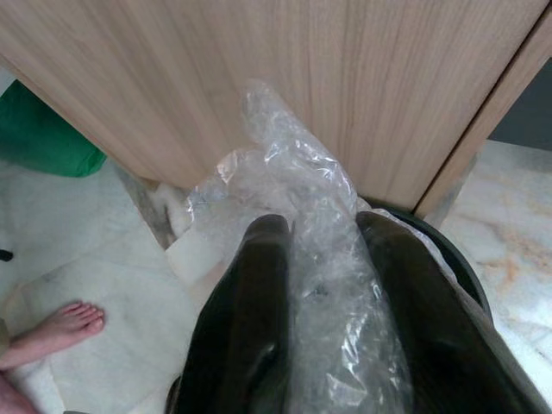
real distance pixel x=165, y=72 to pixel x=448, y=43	22.6 centimeters.
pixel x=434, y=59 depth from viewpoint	20.7 centimeters.
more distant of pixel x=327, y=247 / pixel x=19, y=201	Pixel x=19, y=201.
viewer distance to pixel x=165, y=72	30.6 centimeters.
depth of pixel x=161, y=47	27.4 centimeters.
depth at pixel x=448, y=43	19.5 centimeters.
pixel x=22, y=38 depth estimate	32.5 centimeters.
